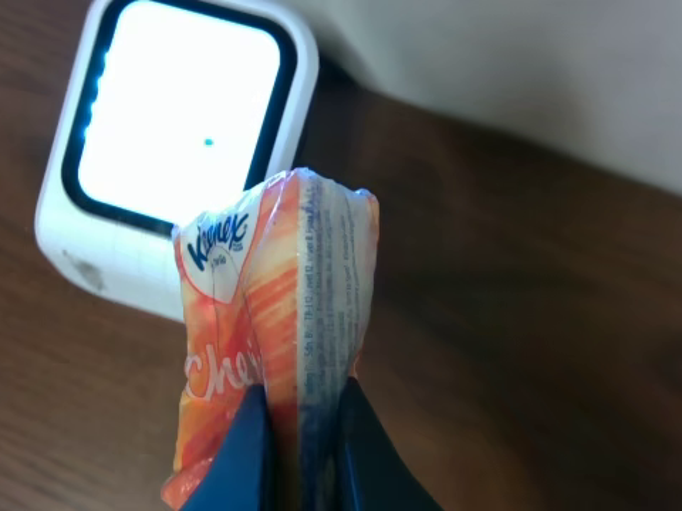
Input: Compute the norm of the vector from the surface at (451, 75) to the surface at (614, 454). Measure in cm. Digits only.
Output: 19.8
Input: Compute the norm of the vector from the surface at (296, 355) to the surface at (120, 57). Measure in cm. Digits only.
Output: 13.8
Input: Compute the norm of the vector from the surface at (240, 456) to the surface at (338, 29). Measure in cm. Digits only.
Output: 21.7
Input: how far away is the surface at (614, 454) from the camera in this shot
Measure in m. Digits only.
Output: 0.231
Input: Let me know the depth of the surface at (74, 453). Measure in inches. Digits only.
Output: 7.6
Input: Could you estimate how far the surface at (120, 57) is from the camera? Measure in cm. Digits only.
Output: 15.8
